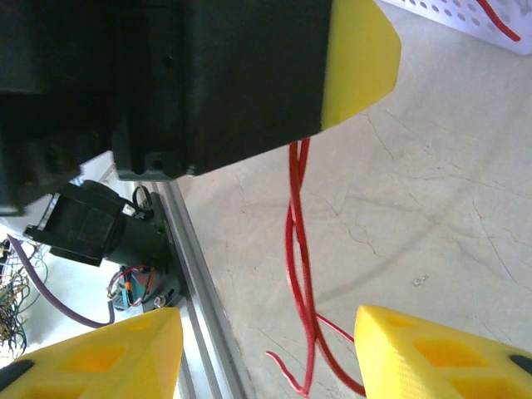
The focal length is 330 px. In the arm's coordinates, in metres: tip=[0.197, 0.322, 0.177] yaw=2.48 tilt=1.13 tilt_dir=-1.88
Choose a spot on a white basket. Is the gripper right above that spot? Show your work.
White basket: at (464, 16)
Going straight down, the gripper lands at: (419, 365)
Error right in the picture ≈ 0.103 m
Error up in the picture ≈ 0.242 m
Picture right, in the arm's axes = (cos(yaw), sin(yaw)) = (cos(2.48), sin(2.48)) = (-0.789, 0.614)
Picture up, in the arm's axes = (-sin(yaw), cos(yaw)) = (-0.614, -0.789)
Move = error right × picture right + error up × picture up = 0.103 × (-0.789, 0.614) + 0.242 × (-0.614, -0.789) = (-0.230, -0.128) m
New position = tip + move = (0.197, 0.322) + (-0.230, -0.128) = (-0.033, 0.194) m
Length of the move = √((-0.230)² + (-0.128)²) = 0.263 m
Lined up (within 0.02 m)? 0.263 ≥ 0.02, so no
